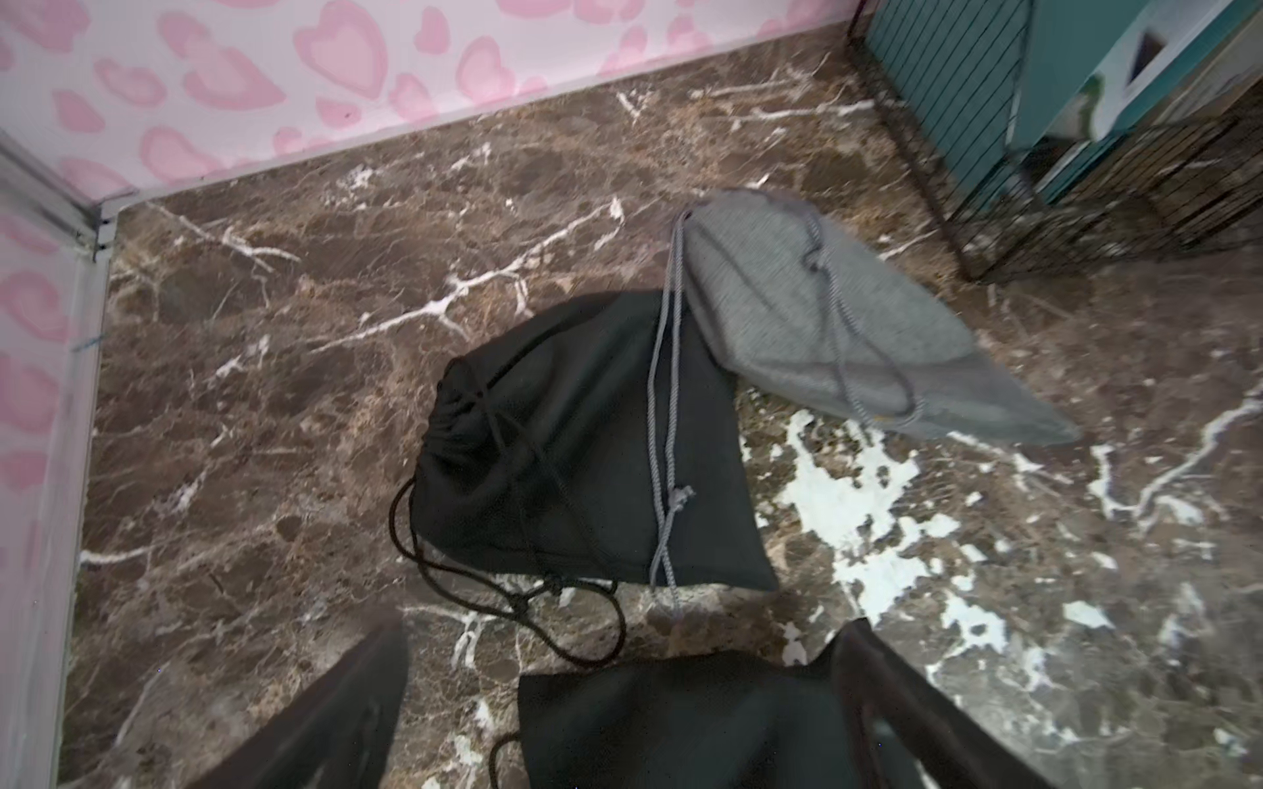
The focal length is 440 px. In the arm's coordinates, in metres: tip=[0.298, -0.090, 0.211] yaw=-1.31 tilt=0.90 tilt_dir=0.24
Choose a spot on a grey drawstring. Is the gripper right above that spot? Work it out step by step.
Grey drawstring: at (673, 497)
Spot straight below the gripper: (611, 623)
Gap right in the image ~ 0.032 m
Gap up in the image ~ 0.057 m
Image right, in the arm's axes = (cos(yaw), sin(yaw)) = (cos(-1.31), sin(-1.31)) = (0.258, -0.966)
Image up, in the arm's axes = (-sin(yaw), cos(yaw)) = (0.966, 0.258)
Move = gap right * image right + gap up * image up = 0.032 * (0.258, -0.966) + 0.057 * (0.966, 0.258) = (0.063, -0.016) m
Goal = tip + move = (0.298, -0.090) + (0.063, -0.016) = (0.361, -0.106) m
Length of the move = sqrt(0.063**2 + (-0.016)**2) = 0.065 m
Lined up (within 0.02 m)? 0.065 >= 0.02, so no
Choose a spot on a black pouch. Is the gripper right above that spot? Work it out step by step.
Black pouch: at (533, 488)
Spot straight below the gripper: (611, 623)
Gap right in the image ~ -0.041 m
Gap up in the image ~ 0.062 m
Image right, in the arm's axes = (cos(yaw), sin(yaw)) = (cos(-1.31), sin(-1.31)) = (0.258, -0.966)
Image up, in the arm's axes = (-sin(yaw), cos(yaw)) = (0.966, 0.258)
Move = gap right * image right + gap up * image up = -0.041 * (0.258, -0.966) + 0.062 * (0.966, 0.258) = (0.049, 0.056) m
Goal = tip + move = (0.298, -0.090) + (0.049, 0.056) = (0.347, -0.034) m
Length of the move = sqrt(0.049**2 + 0.056**2) = 0.074 m
Lined up (within 0.02 m)? 0.074 >= 0.02, so no
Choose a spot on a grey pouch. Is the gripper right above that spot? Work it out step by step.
Grey pouch: at (813, 319)
Spot straight below the gripper: (611, 623)
Gap right in the image ~ 0.110 m
Gap up in the image ~ 0.141 m
Image right, in the arm's axes = (cos(yaw), sin(yaw)) = (cos(-1.31), sin(-1.31)) = (0.258, -0.966)
Image up, in the arm's axes = (-sin(yaw), cos(yaw)) = (0.966, 0.258)
Move = gap right * image right + gap up * image up = 0.110 * (0.258, -0.966) + 0.141 * (0.966, 0.258) = (0.165, -0.070) m
Goal = tip + move = (0.298, -0.090) + (0.165, -0.070) = (0.463, -0.160) m
Length of the move = sqrt(0.165**2 + (-0.070)**2) = 0.179 m
Lined up (within 0.02 m)? 0.179 >= 0.02, so no
